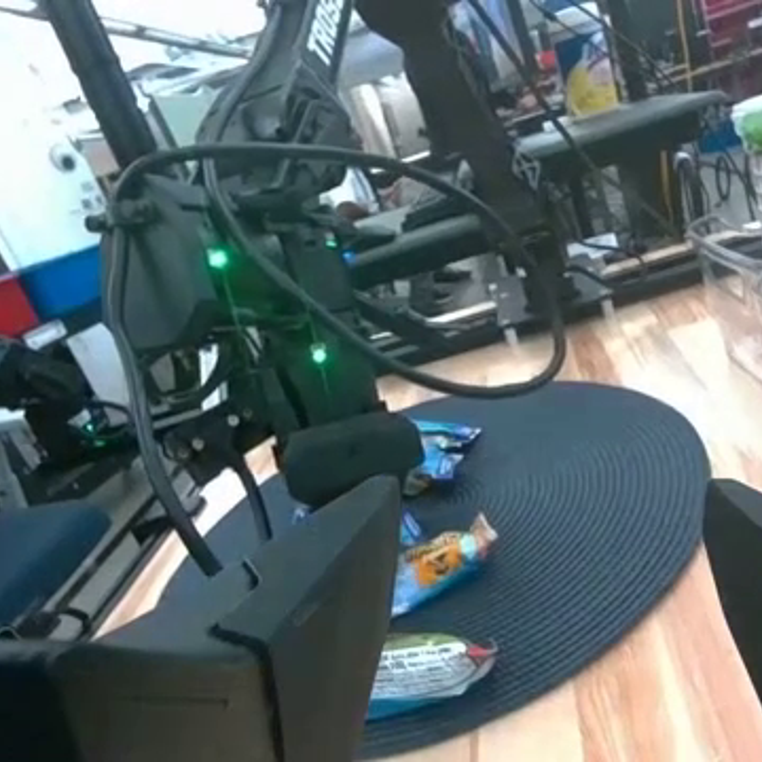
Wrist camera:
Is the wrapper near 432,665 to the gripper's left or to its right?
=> Left
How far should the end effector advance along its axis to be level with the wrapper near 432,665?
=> Approximately 5.8 inches
